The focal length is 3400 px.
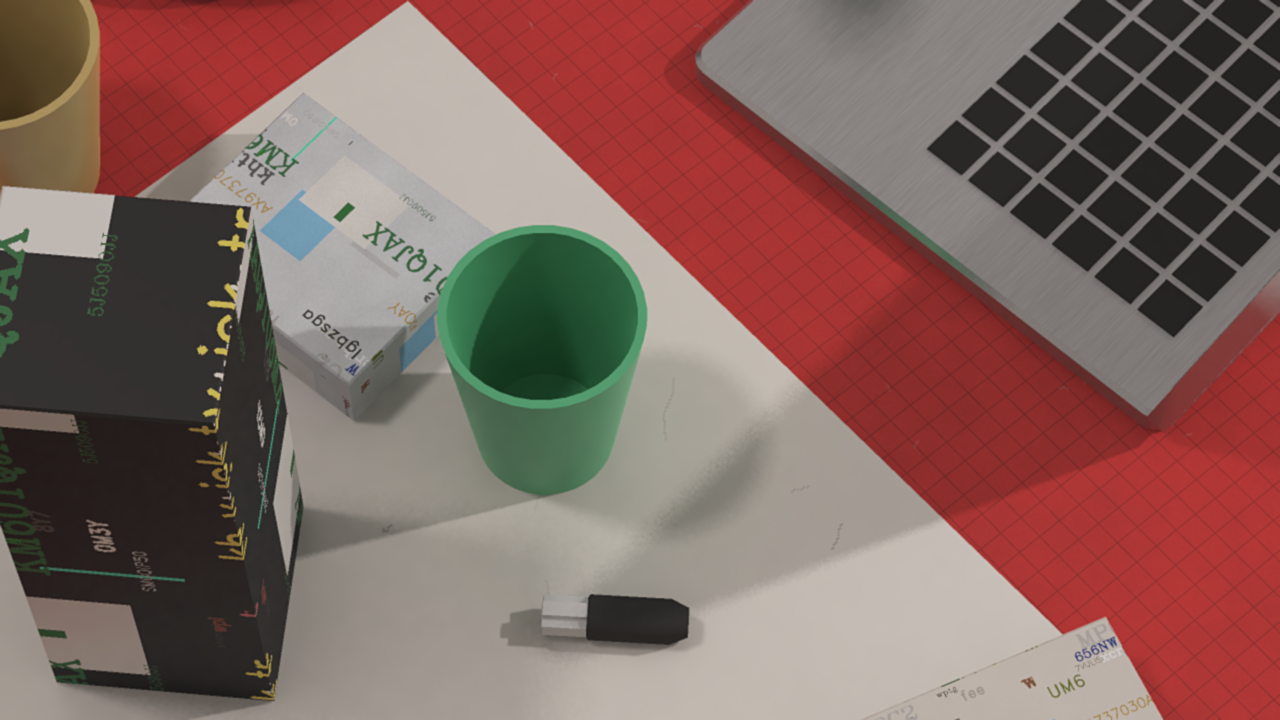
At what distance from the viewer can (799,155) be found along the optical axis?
120.6 centimetres

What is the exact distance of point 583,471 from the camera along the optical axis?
3.726 ft

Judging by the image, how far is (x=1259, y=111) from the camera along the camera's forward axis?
3.965ft

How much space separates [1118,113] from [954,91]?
59 millimetres

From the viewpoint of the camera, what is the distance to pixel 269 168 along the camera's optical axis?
1174 mm

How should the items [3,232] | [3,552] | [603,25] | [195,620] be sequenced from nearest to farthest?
[3,232] < [195,620] < [3,552] < [603,25]

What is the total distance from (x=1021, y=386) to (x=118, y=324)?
35.3 cm

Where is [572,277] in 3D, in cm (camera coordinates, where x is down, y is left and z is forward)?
(-2.7, 2.2, 111.7)

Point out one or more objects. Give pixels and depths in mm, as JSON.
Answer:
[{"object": "plug", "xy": [615, 618], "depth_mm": 1111}, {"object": "box", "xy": [344, 251], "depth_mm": 1159}]

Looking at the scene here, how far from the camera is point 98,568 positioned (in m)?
1.028

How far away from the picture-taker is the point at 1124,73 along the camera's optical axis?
1214mm

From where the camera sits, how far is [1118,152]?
3.933 feet

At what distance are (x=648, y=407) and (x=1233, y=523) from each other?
20.2 cm

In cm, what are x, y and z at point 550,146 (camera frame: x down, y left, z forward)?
(-7.6, 3.2, 121.2)

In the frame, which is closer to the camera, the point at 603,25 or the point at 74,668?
the point at 74,668

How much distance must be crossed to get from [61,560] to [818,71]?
346mm

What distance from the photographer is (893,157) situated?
3.930ft

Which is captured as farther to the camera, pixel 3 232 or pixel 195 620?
pixel 195 620
